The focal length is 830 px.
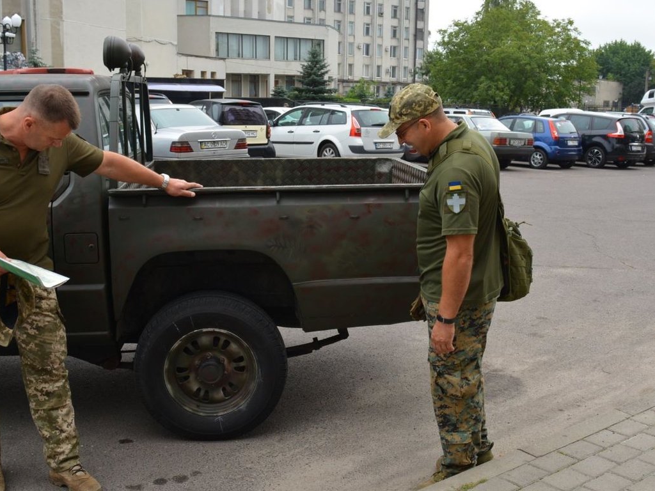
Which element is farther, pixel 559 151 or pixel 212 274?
pixel 559 151

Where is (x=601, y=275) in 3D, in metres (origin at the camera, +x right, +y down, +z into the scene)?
(2.93, 0.32, 8.89)

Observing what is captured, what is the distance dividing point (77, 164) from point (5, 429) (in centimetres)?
166

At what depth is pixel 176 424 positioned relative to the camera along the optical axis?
444cm

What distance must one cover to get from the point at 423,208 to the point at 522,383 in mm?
2353

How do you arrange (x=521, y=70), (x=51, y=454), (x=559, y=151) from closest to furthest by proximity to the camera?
1. (x=51, y=454)
2. (x=559, y=151)
3. (x=521, y=70)

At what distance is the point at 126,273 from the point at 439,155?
1.75 meters

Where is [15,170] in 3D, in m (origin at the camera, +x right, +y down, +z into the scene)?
(-1.39, -0.34, 3.69)

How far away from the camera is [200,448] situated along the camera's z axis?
4445 millimetres

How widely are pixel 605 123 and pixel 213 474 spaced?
928 inches

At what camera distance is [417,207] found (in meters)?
4.39

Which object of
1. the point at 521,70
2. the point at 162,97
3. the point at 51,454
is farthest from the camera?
the point at 521,70

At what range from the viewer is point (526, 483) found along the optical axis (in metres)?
3.58

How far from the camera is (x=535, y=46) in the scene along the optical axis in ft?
173

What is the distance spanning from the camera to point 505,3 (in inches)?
3105

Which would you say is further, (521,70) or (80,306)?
(521,70)

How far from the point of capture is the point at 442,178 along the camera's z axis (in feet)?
11.4

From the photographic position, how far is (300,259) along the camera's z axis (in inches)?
172

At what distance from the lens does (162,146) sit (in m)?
14.4

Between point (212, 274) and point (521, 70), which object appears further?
point (521, 70)

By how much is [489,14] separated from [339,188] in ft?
192

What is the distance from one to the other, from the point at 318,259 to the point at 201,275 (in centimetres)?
69

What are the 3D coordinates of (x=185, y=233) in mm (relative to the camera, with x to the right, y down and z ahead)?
(-730, -61, 4253)
